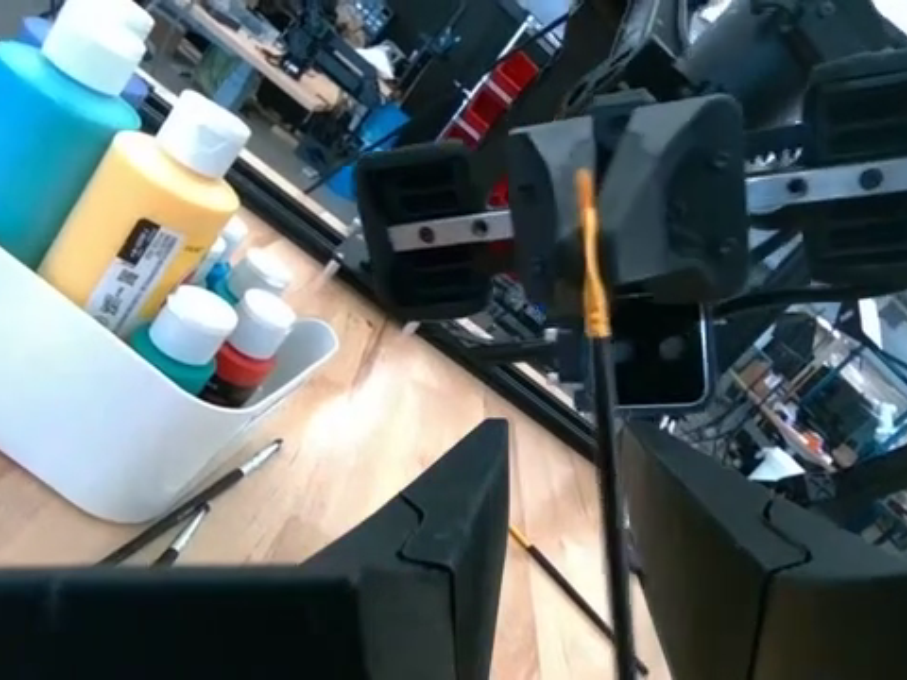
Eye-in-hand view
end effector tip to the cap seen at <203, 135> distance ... 0.201 m
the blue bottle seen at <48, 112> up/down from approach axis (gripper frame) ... Up by 0.060 m
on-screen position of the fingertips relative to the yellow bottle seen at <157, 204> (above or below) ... Below
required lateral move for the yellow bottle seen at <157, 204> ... Left
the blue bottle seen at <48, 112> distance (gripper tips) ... 0.234 m
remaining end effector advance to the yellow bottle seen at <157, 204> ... 0.134 m
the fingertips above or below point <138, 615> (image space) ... Above
